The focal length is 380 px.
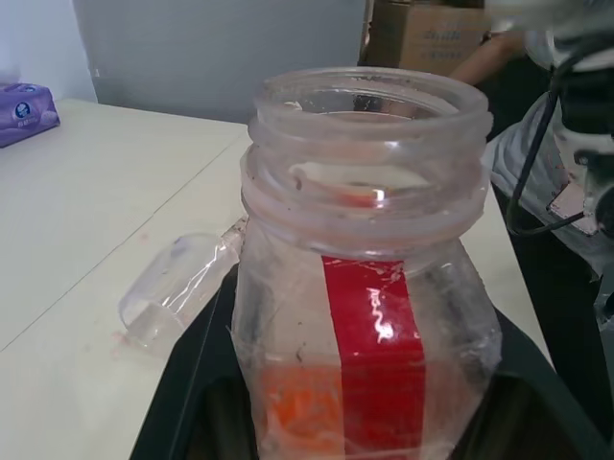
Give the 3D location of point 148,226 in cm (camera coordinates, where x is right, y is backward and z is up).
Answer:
(-16.9, -40.1, 0.5)

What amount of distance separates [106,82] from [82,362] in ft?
2.421

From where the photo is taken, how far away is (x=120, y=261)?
1.149 feet

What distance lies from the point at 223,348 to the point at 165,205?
0.405 m

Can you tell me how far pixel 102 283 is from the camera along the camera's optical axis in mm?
325

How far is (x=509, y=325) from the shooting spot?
0.230ft

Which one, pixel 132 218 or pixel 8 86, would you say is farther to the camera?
pixel 8 86

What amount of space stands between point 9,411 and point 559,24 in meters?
0.383

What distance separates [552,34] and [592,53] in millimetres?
24

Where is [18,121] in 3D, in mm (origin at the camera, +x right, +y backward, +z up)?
(-434, -560, 166)

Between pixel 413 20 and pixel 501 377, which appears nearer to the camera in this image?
pixel 501 377

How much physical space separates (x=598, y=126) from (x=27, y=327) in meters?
0.408

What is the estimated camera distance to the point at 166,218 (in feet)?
1.359

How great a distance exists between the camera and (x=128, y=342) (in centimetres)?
27.6

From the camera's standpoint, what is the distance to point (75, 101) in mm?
755

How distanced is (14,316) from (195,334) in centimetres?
31.1

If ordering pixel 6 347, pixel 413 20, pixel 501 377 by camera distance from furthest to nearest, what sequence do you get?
pixel 413 20
pixel 6 347
pixel 501 377

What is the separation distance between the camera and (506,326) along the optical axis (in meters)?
0.069

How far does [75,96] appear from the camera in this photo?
0.771 m

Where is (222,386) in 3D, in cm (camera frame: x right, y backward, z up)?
(-1.4, -6.0, -2.5)

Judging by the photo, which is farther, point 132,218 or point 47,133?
point 47,133

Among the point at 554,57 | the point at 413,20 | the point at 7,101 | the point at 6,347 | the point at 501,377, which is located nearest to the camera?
the point at 501,377

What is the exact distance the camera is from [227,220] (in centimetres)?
41.4
